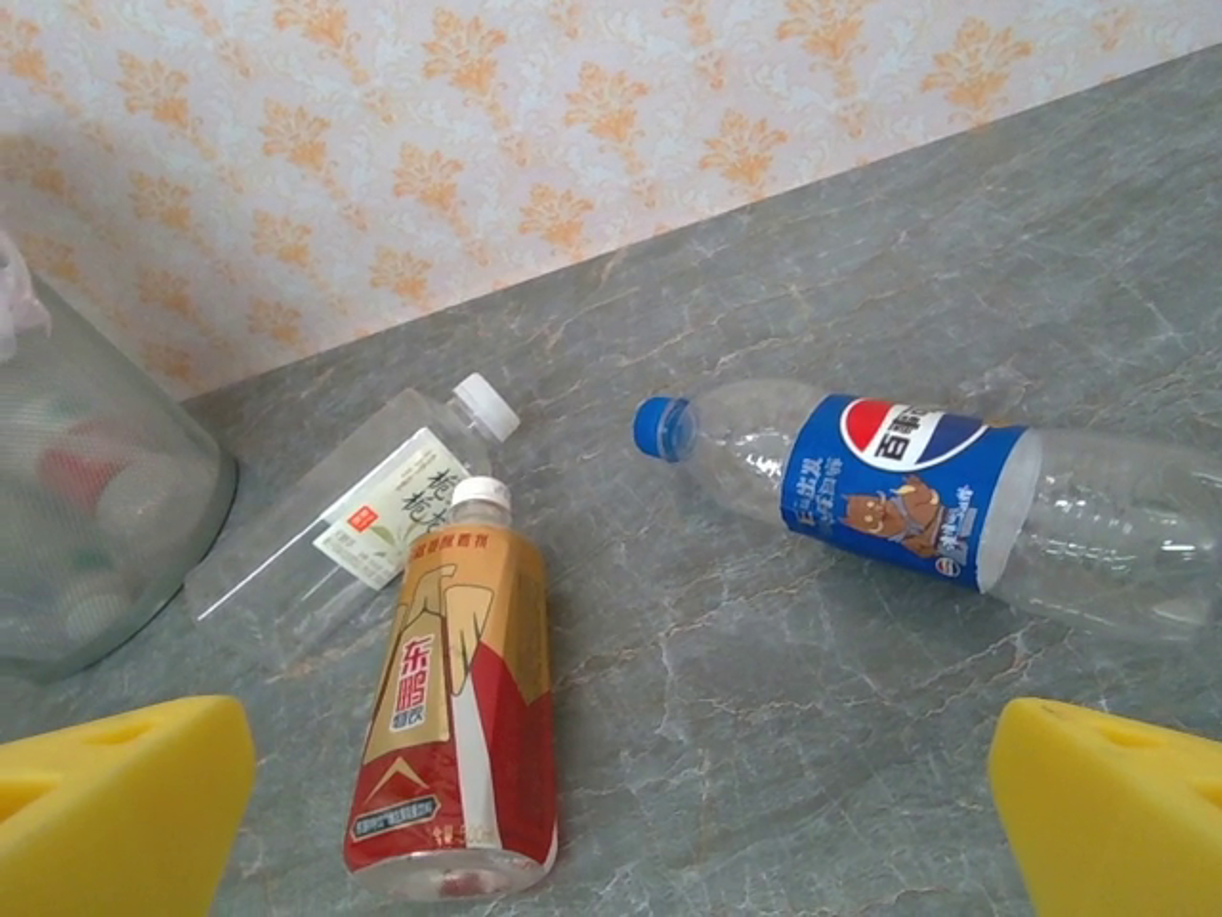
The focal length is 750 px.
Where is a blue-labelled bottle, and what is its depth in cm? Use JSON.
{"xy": [1089, 530], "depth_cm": 23.0}
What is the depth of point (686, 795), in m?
0.281
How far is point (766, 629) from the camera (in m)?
0.309
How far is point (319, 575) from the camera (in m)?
0.407
